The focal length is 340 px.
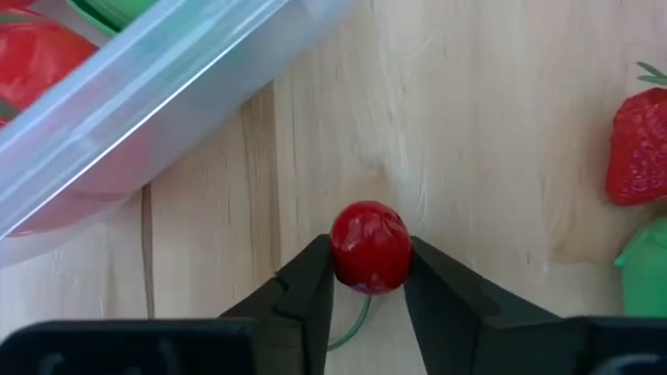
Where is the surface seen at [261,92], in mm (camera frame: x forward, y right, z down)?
(111, -25, -33)

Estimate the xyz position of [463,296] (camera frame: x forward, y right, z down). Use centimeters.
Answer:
(6.6, 2.5, 2.0)

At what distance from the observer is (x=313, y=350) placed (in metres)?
0.069

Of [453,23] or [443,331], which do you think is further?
[453,23]

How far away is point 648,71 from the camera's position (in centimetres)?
11.0

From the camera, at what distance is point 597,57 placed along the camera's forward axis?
0.110 m

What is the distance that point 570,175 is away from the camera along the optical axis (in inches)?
4.24

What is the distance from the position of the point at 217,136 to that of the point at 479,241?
9.1 cm

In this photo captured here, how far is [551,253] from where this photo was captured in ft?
0.348

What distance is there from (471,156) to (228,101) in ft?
0.265

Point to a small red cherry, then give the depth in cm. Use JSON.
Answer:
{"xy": [371, 247], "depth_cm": 8.8}

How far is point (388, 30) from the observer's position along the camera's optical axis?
0.112 m

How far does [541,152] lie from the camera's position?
10.8 cm

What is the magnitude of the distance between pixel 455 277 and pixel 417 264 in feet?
0.046

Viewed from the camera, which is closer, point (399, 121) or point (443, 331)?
point (443, 331)

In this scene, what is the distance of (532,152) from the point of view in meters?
0.109

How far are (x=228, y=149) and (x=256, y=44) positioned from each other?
0.117 feet
